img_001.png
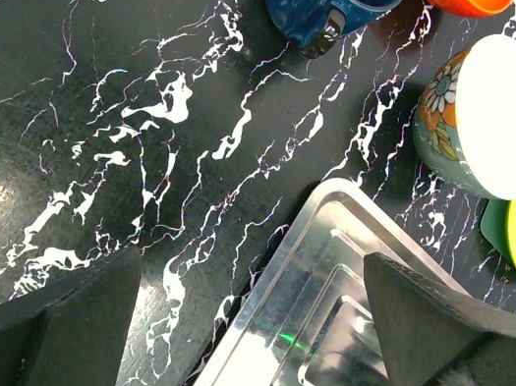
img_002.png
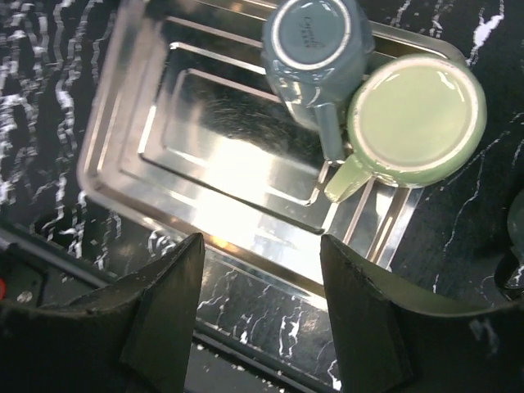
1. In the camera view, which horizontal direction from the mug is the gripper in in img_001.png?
Left.
